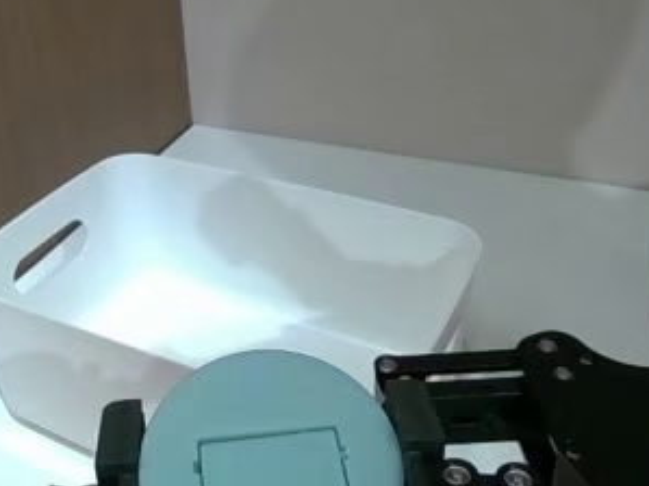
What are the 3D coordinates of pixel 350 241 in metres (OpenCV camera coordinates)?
(0.017, -0.002, 0.618)

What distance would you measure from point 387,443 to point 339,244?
0.449 m

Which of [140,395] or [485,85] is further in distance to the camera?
[485,85]

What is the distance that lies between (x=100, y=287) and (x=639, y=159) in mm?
508

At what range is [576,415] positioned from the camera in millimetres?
217

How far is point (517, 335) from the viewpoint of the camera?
2.186ft

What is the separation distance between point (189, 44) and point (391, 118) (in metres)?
0.235

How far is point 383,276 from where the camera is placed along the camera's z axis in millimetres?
623

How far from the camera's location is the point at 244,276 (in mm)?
669

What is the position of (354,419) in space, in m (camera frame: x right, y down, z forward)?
(0.006, 0.035, 0.178)

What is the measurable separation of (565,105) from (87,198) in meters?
0.454

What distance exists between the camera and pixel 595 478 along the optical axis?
20.3 cm

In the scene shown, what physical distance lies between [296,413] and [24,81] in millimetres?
574

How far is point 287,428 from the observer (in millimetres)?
176

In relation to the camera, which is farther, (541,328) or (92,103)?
(92,103)

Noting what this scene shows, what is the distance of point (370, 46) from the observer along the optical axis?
2.781 feet

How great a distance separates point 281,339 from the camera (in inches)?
25.68

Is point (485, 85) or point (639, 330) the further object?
point (485, 85)

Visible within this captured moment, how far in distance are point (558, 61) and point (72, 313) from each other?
488 mm

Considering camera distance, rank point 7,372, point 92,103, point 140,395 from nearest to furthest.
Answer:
1. point 140,395
2. point 7,372
3. point 92,103

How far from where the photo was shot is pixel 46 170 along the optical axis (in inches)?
28.62

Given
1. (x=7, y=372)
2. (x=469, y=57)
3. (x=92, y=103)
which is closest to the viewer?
(x=7, y=372)

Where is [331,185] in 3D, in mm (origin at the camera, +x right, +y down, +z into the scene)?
(5, -58, 860)
